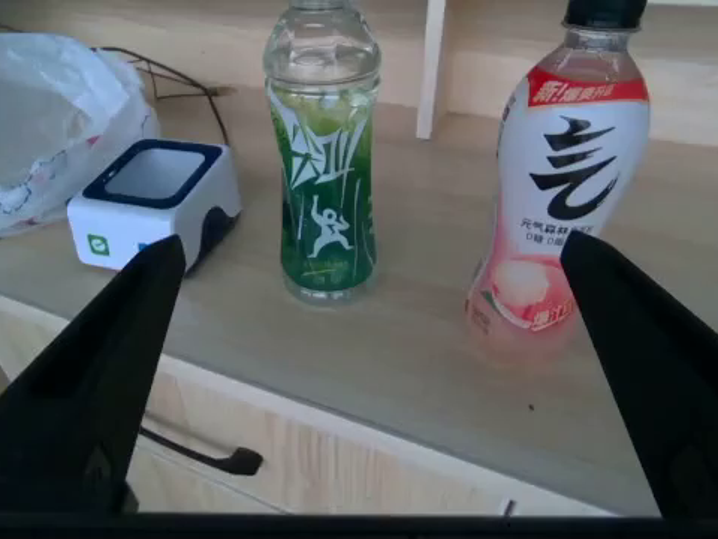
What is the depth value of the spot at <554, 205> (centimetres)? A rough figure will do. 24 centimetres.
Which is the far one, the spot at <582, 180> or the spot at <8, 422>? The spot at <582, 180>.
How much deeper does the spot at <383, 232> sit in the image than the spot at <582, 286> (centimetres)? A rough figure will do. 33 centimetres.
Give an estimate of the distance between the spot at <582, 286> and the spot at <554, 205>. I need it in centimetres. A rough figure will do. 13 centimetres.
Estimate the camera's range to the spot at <38, 204>. I need it in centimetres. A rough figure will do. 43 centimetres.
Where along the depth axis is the spot at <453, 488>, counting from the camera (centimetres)? A rough figure will do. 29 centimetres.
Report the point-to-point distance between the spot at <383, 232> and the spot at <8, 422>. I need it in centimetres. A rough figure will do. 39 centimetres.
How far are the spot at <453, 488> and the spot at <38, 204> from each other (centimetres)? A rough figure will do. 41 centimetres.
